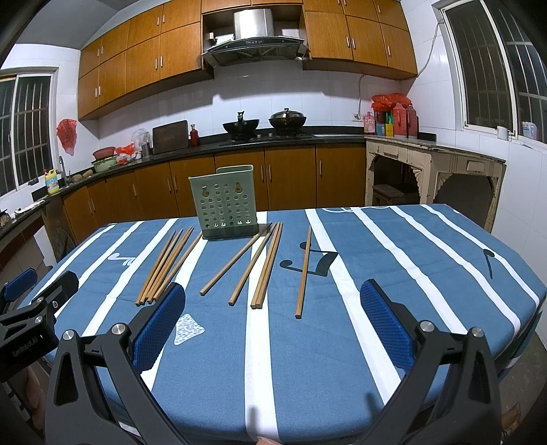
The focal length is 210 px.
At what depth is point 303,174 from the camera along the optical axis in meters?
1.584

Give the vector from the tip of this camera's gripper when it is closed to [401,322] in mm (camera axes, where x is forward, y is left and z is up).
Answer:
(-63, -50, -4)

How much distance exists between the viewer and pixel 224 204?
1.438 feet

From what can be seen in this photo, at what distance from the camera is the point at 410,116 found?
1.545 metres

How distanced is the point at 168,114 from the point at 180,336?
231.9 centimetres

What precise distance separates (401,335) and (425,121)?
229.8 cm

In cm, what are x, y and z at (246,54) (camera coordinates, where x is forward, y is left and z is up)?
(144.1, 24.2, 150.4)

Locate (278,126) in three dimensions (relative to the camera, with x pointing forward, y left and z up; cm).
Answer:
(167.5, -4.4, 81.2)

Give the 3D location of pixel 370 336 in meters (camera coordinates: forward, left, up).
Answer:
(0.209, -0.117, -0.138)

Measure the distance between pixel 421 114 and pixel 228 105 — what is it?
1973 millimetres

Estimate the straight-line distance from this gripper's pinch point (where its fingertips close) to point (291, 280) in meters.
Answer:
0.203

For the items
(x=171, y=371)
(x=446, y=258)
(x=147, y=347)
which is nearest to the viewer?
(x=147, y=347)

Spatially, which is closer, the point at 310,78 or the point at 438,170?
the point at 438,170

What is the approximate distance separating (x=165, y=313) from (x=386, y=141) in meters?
1.386

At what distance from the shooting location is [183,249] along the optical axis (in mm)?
433

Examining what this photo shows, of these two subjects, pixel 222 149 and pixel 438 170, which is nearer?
pixel 438 170

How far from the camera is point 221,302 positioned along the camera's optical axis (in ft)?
0.941

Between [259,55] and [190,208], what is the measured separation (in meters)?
1.555

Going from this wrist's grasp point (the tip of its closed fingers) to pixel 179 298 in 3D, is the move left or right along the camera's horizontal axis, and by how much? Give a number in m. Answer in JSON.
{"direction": "left", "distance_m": 0.052}

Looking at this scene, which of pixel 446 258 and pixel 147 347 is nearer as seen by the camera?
pixel 147 347

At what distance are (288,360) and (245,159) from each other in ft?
4.887

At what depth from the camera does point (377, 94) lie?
5.861ft

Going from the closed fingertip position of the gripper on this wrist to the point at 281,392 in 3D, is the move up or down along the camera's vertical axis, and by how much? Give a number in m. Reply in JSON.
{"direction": "down", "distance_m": 0.133}

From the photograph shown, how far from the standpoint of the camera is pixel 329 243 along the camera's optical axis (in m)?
0.418

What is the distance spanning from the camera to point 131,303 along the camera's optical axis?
27.3cm

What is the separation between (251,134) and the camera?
1.686 meters

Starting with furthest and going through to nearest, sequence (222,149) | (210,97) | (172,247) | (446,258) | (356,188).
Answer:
1. (210,97)
2. (356,188)
3. (222,149)
4. (172,247)
5. (446,258)
